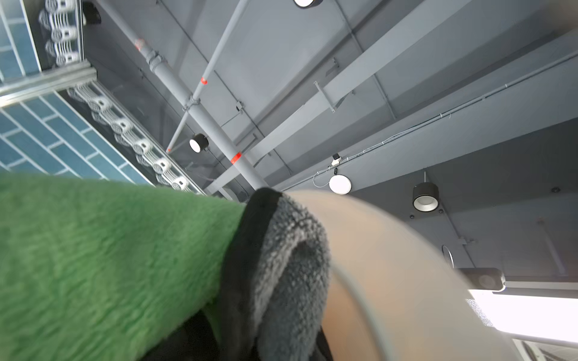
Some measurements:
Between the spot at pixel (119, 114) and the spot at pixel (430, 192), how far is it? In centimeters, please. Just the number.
176.2
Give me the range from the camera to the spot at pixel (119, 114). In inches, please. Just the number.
25.9
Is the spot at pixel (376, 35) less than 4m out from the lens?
Yes
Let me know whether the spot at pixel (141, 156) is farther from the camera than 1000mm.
No
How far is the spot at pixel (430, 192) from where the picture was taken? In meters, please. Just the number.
1.423
